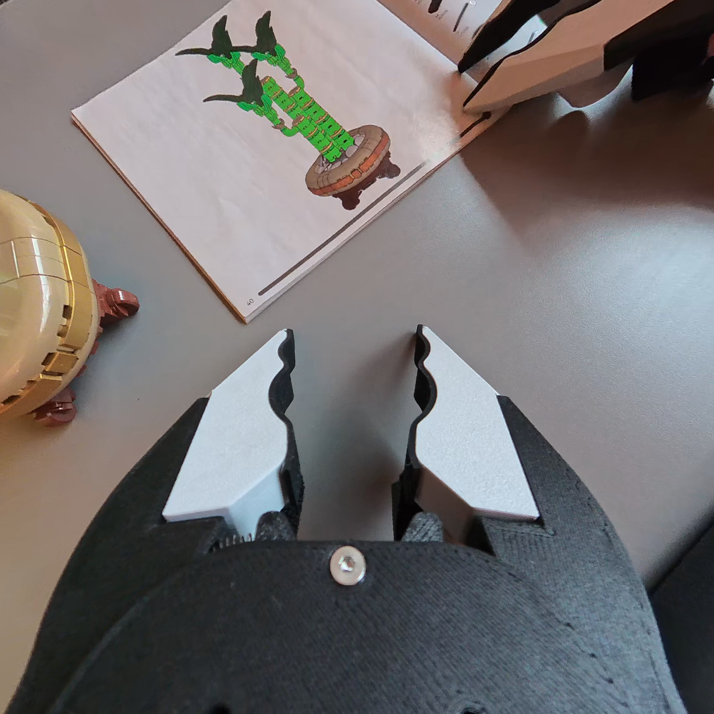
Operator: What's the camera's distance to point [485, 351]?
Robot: About 15 cm.
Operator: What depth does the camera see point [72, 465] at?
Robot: Estimated at 15 cm.
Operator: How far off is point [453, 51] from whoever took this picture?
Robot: Its depth is about 18 cm.
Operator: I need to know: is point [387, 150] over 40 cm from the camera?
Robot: nope
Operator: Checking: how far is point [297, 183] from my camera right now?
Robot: Looks like 17 cm.
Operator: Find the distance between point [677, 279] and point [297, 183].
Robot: Around 21 cm.
